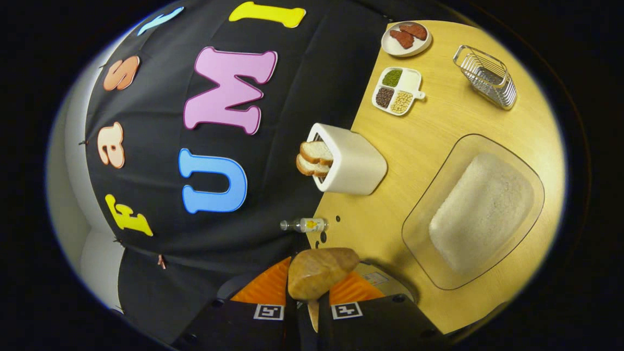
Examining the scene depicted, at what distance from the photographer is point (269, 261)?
2.718 ft

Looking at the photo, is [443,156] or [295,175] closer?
[443,156]

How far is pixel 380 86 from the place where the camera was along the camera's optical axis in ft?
1.436

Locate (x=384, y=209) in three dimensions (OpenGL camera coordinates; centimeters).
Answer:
(19.6, -10.1, -43.1)

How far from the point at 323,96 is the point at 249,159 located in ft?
1.295

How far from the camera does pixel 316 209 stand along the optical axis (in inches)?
32.65

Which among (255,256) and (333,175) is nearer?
(333,175)

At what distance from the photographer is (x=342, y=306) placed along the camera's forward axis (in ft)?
0.194

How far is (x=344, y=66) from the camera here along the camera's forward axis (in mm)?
556

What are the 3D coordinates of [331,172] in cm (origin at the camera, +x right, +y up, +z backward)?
(4.5, 0.8, -38.8)

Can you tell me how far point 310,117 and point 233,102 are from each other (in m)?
0.294

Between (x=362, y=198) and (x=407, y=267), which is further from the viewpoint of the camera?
(x=362, y=198)

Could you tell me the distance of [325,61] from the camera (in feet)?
1.740

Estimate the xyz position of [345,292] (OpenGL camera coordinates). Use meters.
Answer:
(0.020, -0.074, -0.076)

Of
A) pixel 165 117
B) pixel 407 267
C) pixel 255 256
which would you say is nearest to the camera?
pixel 407 267

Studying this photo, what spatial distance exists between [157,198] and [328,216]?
2.667ft

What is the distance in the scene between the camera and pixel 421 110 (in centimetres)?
32.7

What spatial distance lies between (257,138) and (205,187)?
0.338m

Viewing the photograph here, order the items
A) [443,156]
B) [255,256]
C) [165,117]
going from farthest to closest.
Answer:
[255,256]
[165,117]
[443,156]

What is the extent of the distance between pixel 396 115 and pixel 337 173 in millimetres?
240

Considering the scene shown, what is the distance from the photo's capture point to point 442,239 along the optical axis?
23.5cm

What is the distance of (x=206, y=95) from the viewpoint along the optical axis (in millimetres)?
470

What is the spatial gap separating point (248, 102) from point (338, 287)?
63.0 cm
